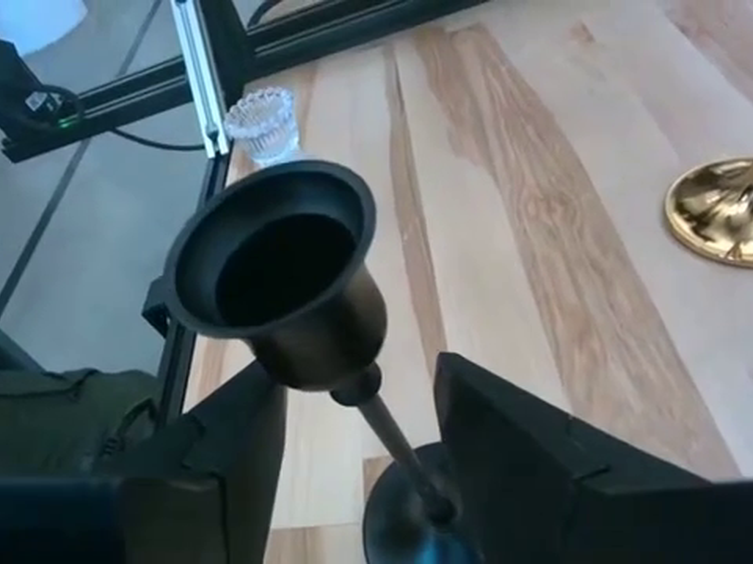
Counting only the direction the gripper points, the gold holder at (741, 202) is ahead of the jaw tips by 12.6 cm.
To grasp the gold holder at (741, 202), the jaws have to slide right.
